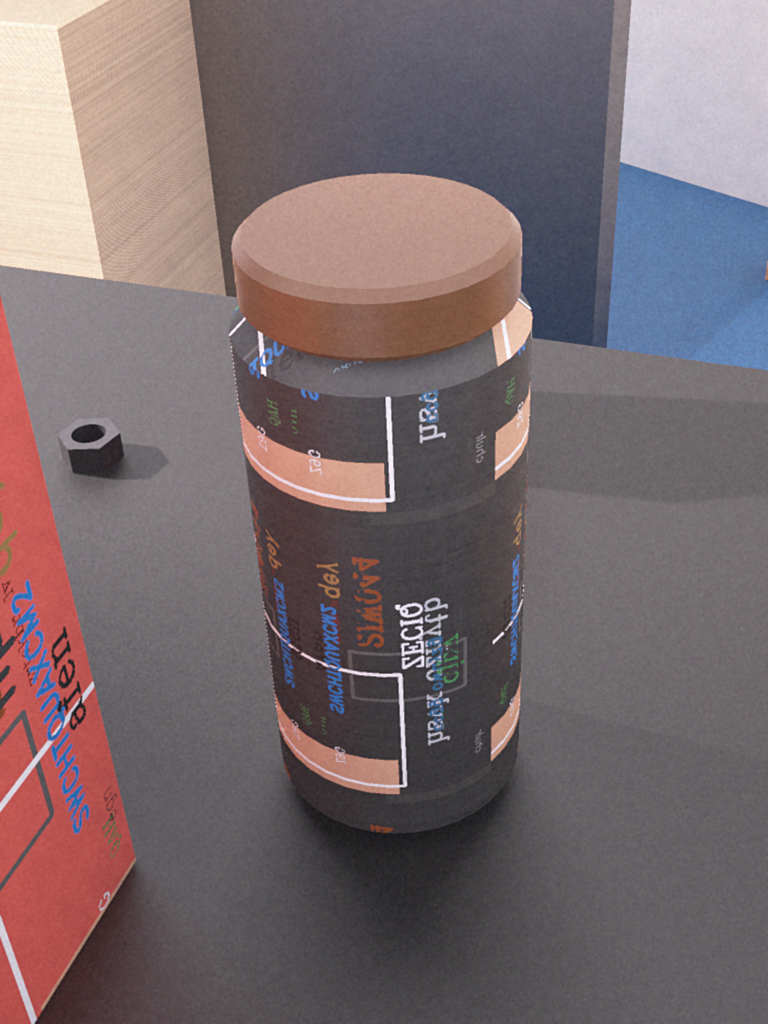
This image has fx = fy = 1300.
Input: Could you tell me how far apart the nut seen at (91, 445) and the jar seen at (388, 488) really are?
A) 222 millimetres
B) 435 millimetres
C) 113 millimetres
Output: A) 222 millimetres
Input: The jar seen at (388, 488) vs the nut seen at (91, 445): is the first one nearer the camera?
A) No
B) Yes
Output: B) Yes
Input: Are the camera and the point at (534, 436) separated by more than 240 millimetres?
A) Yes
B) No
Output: A) Yes
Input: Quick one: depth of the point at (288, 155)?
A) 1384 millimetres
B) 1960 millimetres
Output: B) 1960 millimetres
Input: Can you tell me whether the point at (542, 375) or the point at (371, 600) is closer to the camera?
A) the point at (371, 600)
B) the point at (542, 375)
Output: A) the point at (371, 600)
